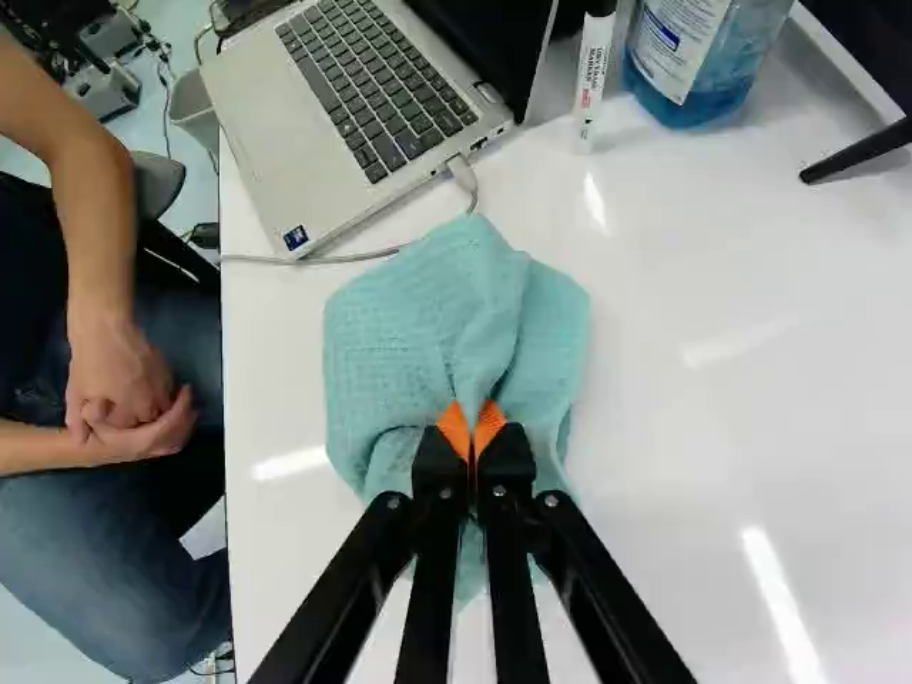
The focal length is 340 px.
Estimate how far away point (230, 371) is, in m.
0.26
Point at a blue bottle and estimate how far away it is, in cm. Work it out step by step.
Position in the image: (694, 53)
Edges: (624, 64), (760, 64)
Size in pixels = 760 - 624 = 136 px
Physical size ≈ 9.0 cm
Depth = focal length · physical size / size in pixels = 340 · 9.0 / 136 = 22.5 cm
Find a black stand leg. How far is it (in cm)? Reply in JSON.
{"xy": [844, 157], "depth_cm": 21.1}
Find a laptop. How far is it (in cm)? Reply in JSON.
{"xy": [346, 100], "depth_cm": 30.4}
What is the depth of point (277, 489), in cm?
22.3
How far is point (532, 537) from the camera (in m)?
0.12
